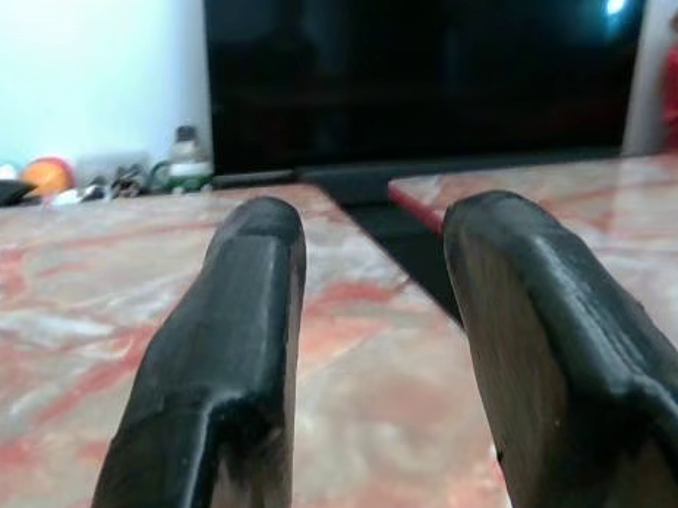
1. What's the depth to the spot at x=129, y=204 in centimetres?
82.8 cm
2. Would the spot at x=268, y=255 be more than 4 cm from the camera in this shot? Return a boolean.
true
3. need distance the spot at x=268, y=255 to the spot at x=126, y=192
Give it in centimetres.
132.9 cm
